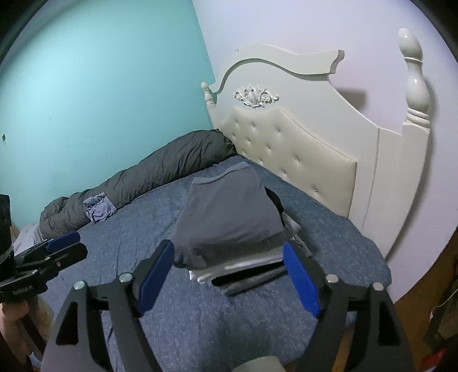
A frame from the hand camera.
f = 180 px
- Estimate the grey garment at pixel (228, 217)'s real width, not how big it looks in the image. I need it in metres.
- 0.201 metres.
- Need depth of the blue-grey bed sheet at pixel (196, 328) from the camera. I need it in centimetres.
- 36.5 centimetres.
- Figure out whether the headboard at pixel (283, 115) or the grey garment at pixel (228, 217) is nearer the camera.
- The grey garment.
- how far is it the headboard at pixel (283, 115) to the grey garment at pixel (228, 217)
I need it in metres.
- 0.448 metres.
